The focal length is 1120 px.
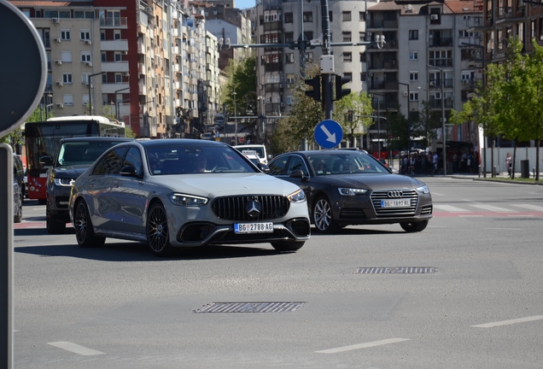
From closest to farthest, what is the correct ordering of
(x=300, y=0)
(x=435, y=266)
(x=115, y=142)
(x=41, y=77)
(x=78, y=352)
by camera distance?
(x=41, y=77), (x=78, y=352), (x=435, y=266), (x=115, y=142), (x=300, y=0)

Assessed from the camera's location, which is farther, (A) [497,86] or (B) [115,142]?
(A) [497,86]

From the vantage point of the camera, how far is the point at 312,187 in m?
20.5

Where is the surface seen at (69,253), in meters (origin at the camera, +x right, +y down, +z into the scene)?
(-2.93, 1.00, 16.25)

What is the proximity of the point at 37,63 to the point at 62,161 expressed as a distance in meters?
20.9

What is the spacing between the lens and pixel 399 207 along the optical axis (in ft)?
63.3

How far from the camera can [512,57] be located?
223ft

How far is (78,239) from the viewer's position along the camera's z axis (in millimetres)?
17469

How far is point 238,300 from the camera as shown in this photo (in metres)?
10.3

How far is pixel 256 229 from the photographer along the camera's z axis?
1460cm

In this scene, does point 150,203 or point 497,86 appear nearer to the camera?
point 150,203

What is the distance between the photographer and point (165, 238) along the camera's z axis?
14.8m

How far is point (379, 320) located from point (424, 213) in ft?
35.9

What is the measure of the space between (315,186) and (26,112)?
52.9 feet

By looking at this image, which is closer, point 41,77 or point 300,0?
point 41,77

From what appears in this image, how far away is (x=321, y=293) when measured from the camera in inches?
421

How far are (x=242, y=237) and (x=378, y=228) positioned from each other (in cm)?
743

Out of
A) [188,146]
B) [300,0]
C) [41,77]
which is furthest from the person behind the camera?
[300,0]

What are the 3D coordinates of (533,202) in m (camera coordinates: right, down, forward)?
(7.31, 0.51, 31.30)

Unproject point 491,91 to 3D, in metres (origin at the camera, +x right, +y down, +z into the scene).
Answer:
(14.35, -6.04, 73.12)

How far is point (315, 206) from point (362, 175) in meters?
1.02

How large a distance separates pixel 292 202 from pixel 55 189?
329 inches

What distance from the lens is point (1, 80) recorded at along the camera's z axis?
439cm
